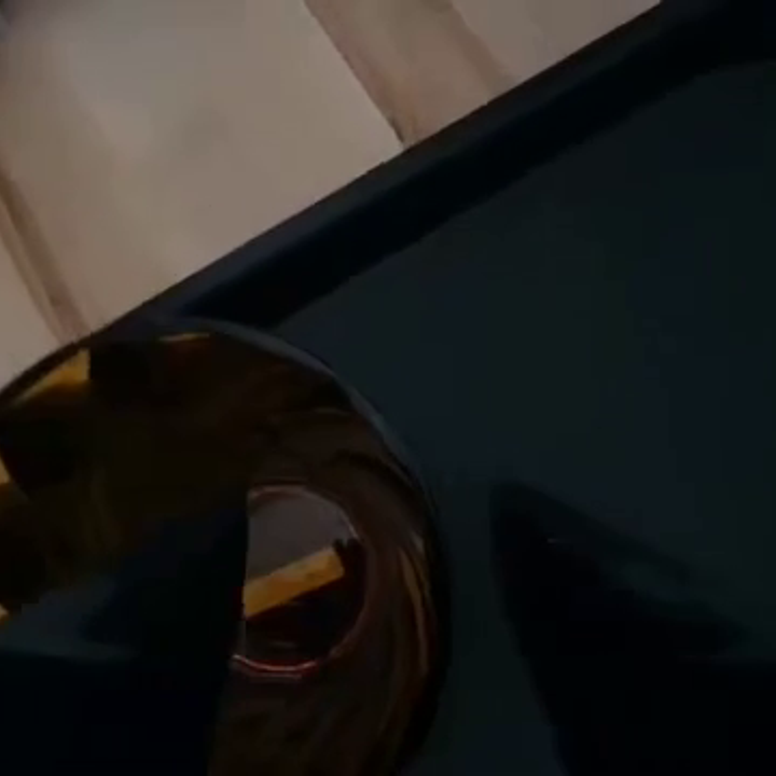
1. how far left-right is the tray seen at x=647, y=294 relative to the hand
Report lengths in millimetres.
95 right
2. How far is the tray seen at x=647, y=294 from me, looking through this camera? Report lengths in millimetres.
224
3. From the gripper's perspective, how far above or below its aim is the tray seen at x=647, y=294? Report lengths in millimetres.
10 up
